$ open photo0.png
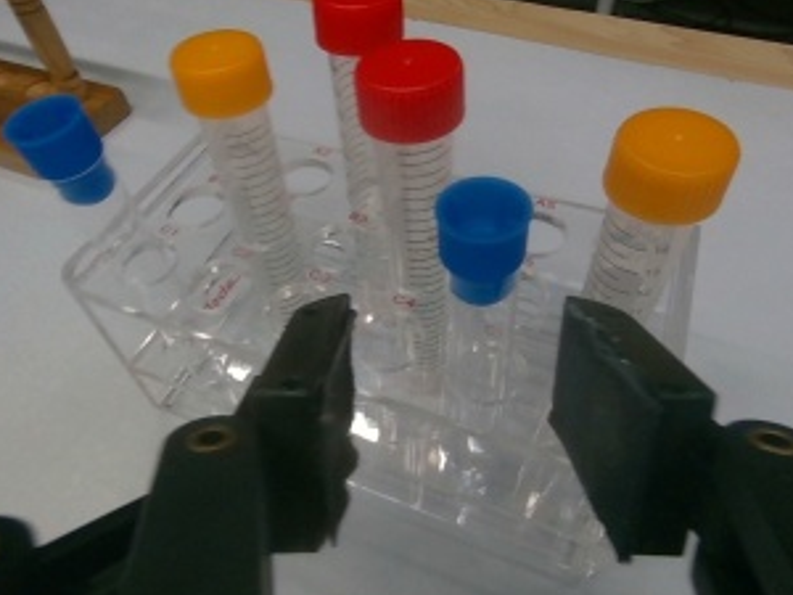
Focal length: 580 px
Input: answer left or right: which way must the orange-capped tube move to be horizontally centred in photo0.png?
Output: Left
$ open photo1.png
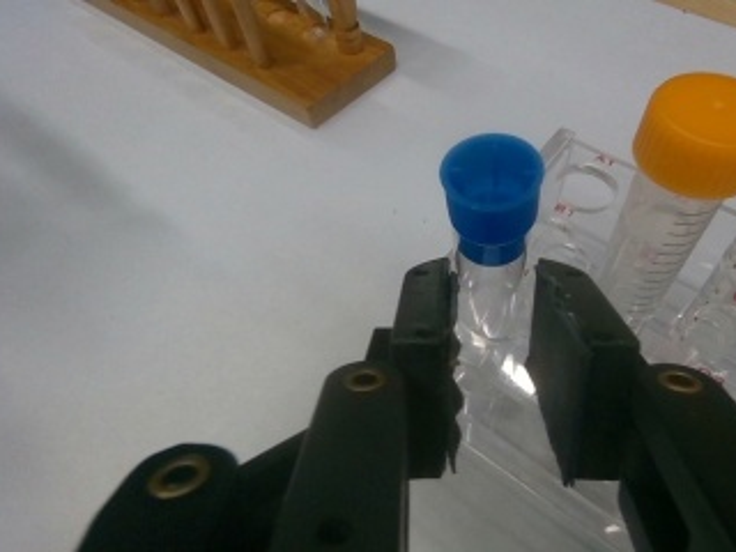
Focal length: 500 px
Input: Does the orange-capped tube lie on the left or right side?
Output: Right
